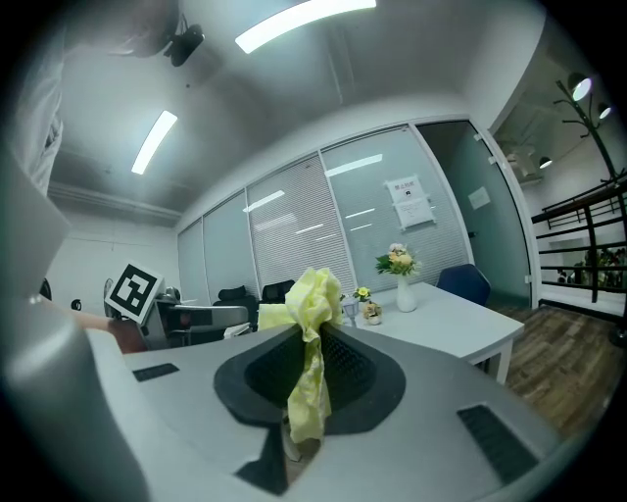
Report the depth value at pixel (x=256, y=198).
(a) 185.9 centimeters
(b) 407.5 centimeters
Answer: (a)
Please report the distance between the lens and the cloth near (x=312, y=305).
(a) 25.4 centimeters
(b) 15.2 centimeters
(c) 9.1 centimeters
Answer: (c)
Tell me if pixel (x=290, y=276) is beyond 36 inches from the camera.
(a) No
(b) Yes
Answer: (b)
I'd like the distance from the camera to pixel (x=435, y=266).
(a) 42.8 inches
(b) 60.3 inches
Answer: (a)
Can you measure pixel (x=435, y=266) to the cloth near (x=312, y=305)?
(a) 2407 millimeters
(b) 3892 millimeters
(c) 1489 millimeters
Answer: (c)
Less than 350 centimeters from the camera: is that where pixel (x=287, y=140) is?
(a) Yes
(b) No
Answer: (a)
